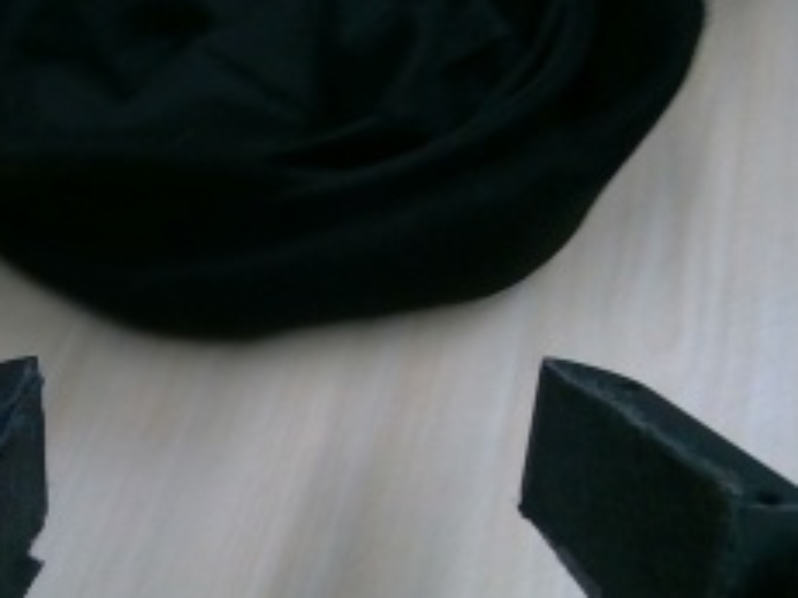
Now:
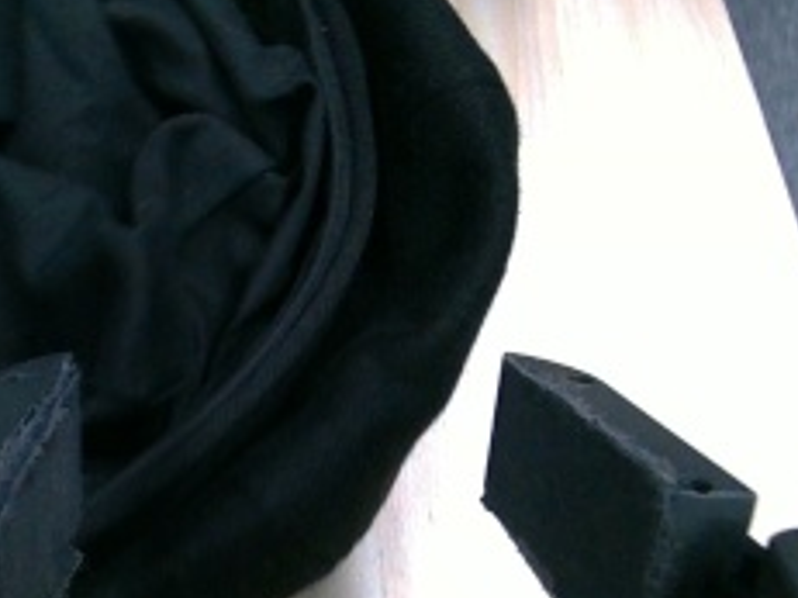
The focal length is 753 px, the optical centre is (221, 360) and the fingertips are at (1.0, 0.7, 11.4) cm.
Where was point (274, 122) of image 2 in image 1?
[525, 0]
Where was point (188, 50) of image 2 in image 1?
out of view
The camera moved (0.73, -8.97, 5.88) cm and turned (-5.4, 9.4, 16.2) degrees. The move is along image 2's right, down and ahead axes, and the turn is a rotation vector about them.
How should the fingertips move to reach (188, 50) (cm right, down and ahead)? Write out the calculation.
In image 1: out of view, so can't triangulate
Depth ≈ 17.8 cm
Right of the camera = (x - centre x) × depth / focal length = (188 - 221) × 17.8 / 753 = -0.8 cm
Down from the camera = (y - centre y) × depth / focal length = (50 - 360) × 17.8 / 753 = -7.3 cm
From the fingertips = (right, down, depth) - fingertips = (-0.8, -7.3, 17.8) - (1.0, 0.7, 11.4) = (-1.8, -8.0, 6.4) cm
Is that point where the fingertips would close? no
